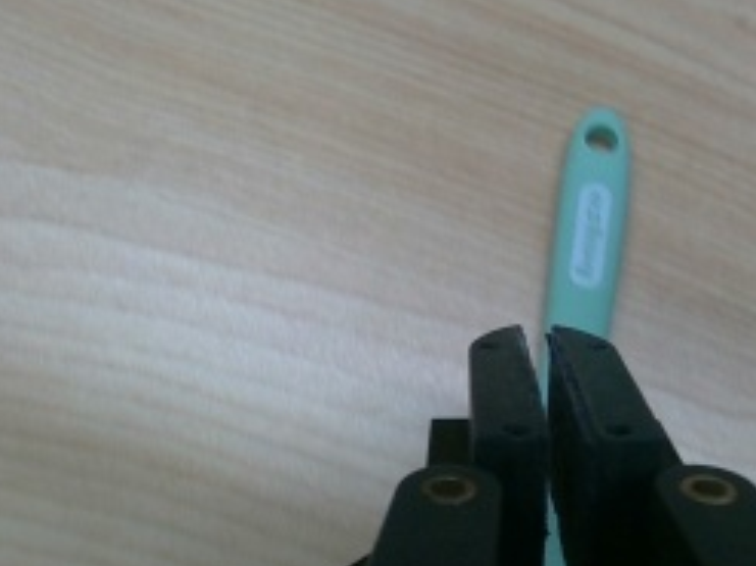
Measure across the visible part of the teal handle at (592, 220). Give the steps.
Actual size ≈ 1.6 cm
Endpoints: (557, 216), (627, 225)
Size in the image = √((627 - 557)² + (225 - 216)²) = 71 px
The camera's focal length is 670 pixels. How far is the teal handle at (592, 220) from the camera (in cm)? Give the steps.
Distance = focal length · actual size / size in the image = 670 · 1.6 / 71 = 15.1 cm
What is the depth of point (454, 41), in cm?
16.3
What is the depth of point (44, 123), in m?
0.153
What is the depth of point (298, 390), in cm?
14.0
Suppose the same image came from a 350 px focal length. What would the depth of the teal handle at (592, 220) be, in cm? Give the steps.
Distance = focal length · actual size / size in the image = 350 · 1.6 / 71 = 7.9 cm
